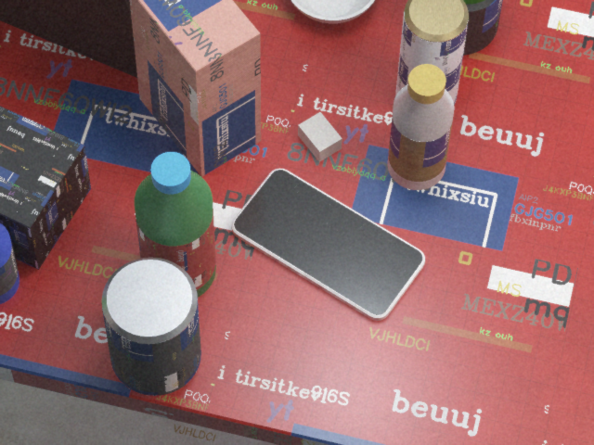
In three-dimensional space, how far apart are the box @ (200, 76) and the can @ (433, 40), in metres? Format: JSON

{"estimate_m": 0.20}

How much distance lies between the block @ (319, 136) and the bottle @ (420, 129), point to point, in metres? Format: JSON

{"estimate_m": 0.12}

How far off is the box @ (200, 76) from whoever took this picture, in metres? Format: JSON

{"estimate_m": 1.67}

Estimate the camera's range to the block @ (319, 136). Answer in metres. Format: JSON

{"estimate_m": 1.81}

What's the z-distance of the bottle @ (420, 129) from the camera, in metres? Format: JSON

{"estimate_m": 1.72}

